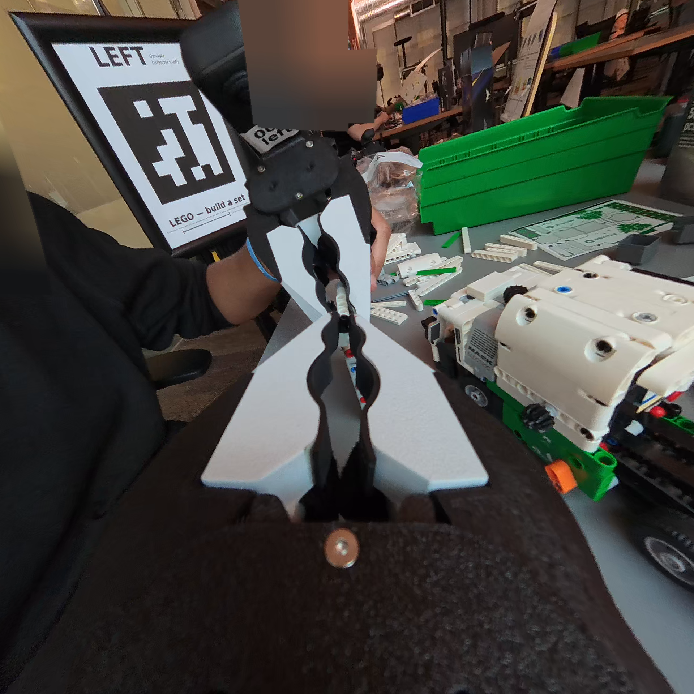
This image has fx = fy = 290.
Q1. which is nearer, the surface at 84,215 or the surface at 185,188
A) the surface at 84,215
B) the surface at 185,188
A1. B)

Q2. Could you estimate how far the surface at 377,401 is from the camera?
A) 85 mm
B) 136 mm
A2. A)

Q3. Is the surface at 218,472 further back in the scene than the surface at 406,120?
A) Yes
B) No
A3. B)

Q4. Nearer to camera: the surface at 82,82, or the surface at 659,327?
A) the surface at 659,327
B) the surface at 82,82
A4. A)

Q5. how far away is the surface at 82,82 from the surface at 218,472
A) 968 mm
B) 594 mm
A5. B)

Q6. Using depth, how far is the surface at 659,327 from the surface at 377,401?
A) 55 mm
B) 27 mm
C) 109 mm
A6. C)

